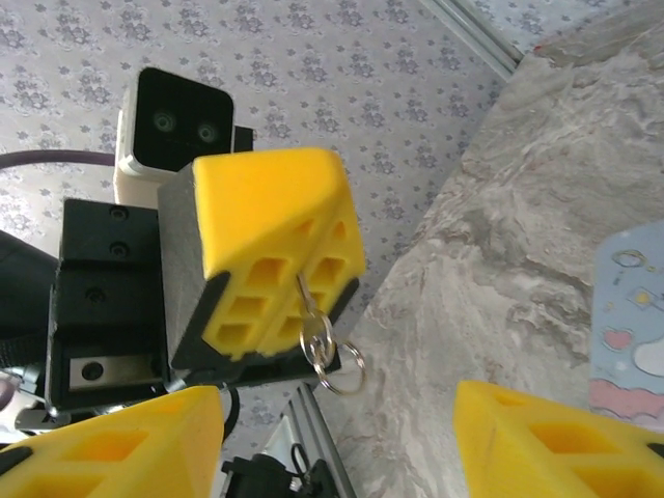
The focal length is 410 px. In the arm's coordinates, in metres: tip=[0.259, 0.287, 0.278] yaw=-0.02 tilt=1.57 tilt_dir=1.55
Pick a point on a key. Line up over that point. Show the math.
Key: at (306, 296)
Going straight down, the gripper lands: below the picture
Offset right in the picture ≈ 0.007 m
Offset up in the picture ≈ 0.024 m
Picture right, in the arm's axes = (cos(yaw), sin(yaw)) = (cos(-0.02), sin(-0.02)) = (1.000, -0.020)
Picture up, in the arm's axes = (-sin(yaw), cos(yaw)) = (0.020, 1.000)
Move = offset right × picture right + offset up × picture up = 0.007 × (1.000, -0.020) + 0.024 × (0.020, 1.000) = (0.007, 0.024) m
Target = tip + move = (0.259, 0.287) + (0.007, 0.024) = (0.266, 0.311) m
Distance to move = √(0.007² + 0.024²) = 0.025 m
Already lined up (within 0.02 m)? 0.025 ≥ 0.02, so no
